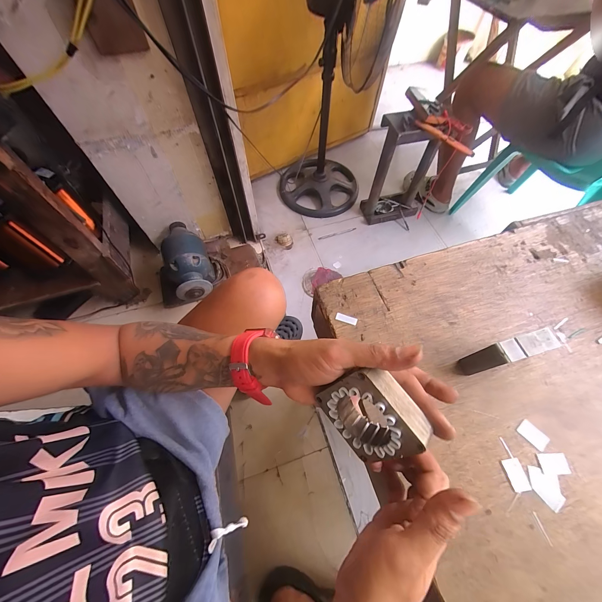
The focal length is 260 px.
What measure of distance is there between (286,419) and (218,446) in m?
0.347

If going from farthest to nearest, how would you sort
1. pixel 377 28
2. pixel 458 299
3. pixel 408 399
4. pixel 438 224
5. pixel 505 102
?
pixel 438 224, pixel 505 102, pixel 377 28, pixel 458 299, pixel 408 399

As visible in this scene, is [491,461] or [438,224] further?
[438,224]

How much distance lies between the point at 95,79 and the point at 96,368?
707 millimetres

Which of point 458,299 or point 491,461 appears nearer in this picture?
point 491,461

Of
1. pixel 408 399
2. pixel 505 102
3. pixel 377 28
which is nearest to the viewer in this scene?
pixel 408 399

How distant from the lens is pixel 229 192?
36.03 inches

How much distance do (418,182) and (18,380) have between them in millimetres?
1395

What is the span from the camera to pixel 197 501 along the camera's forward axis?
1.198 feet

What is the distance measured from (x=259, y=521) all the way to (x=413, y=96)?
136.3 centimetres

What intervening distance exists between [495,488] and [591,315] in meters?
0.294

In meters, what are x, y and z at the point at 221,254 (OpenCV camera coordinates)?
(-0.318, -0.184, 1.038)

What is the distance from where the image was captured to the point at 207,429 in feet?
1.361

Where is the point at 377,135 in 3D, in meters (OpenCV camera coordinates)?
(0.464, -0.999, 1.572)

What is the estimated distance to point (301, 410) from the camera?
769mm

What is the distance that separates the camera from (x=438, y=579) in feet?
0.834

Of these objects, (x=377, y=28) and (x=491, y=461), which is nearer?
(x=491, y=461)

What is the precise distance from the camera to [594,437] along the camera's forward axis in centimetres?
31.0

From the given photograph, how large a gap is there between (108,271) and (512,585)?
3.283 feet

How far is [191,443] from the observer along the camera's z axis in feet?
1.271

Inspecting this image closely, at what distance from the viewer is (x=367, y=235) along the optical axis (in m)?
1.289

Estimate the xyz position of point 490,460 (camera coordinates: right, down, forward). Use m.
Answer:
(0.216, 0.183, 0.298)

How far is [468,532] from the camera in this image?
269mm
